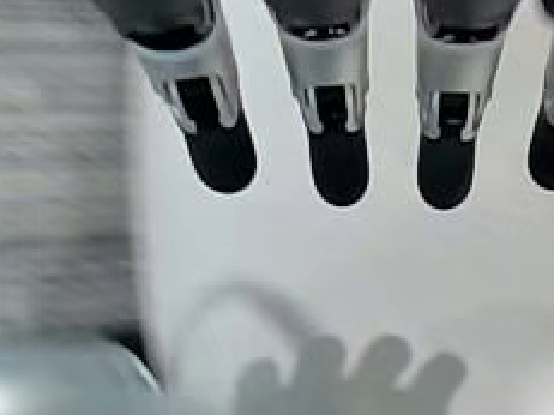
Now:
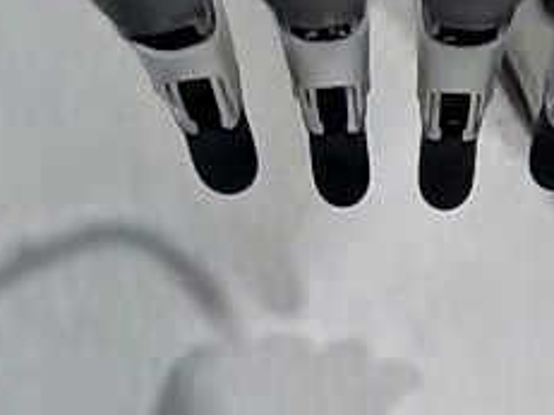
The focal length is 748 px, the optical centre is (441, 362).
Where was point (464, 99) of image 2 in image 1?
on the gripper
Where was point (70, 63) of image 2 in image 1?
[500, 241]
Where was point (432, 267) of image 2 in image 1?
out of view
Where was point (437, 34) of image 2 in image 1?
on the gripper
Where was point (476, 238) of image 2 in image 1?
out of view
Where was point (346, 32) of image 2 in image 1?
on the gripper
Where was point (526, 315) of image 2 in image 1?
out of view
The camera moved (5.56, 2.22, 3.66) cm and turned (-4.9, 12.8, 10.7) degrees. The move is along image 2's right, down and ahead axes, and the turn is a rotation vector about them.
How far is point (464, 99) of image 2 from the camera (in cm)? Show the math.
In image 1: it moves with the camera, so can't triangulate
Depth by eye ≈ 15.3 cm
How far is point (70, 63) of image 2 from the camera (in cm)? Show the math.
In image 1: (500, 241)
Lens distortion: small
With the camera's turn undone = (500, 241) rotated by (4.9, -12.8, -10.7) degrees = (302, 179)
Disparity in x = 302 - 70 = 232 px
Pixels from centre = 302 - 441 = -139 px
Depth = (focal length · move right - pixels from centre · move ahead) / disparity = (748 · 5.56 - (-139) · 3.66) / 232 = (4158.88 - (-508.74)) / 232 = 4667.62 / 232 = 20.1 cm
